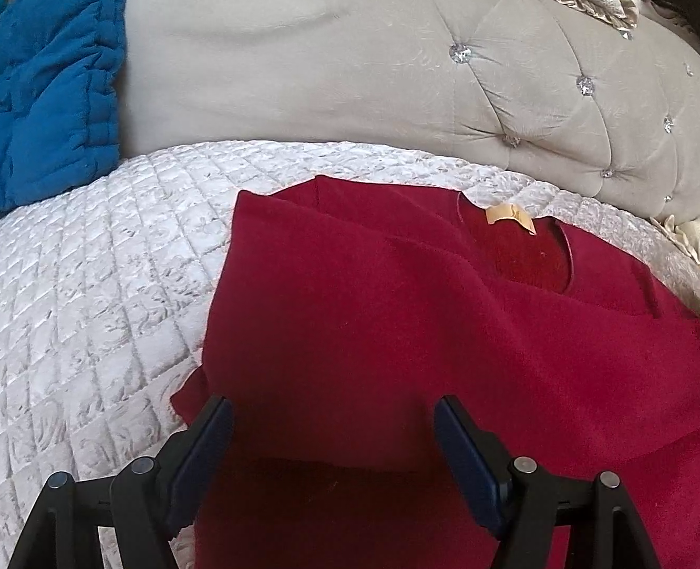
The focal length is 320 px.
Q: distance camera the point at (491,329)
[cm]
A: Looks like 14.5 cm.
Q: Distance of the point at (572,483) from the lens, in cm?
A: Somewhere near 6.0 cm.
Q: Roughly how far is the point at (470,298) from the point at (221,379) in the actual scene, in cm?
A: Around 12.6 cm, point to point.
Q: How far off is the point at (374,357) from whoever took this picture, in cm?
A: The point at (374,357) sits about 13.9 cm away.
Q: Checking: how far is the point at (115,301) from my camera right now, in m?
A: About 0.183 m from the camera.
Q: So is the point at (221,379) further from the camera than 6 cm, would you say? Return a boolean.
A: True
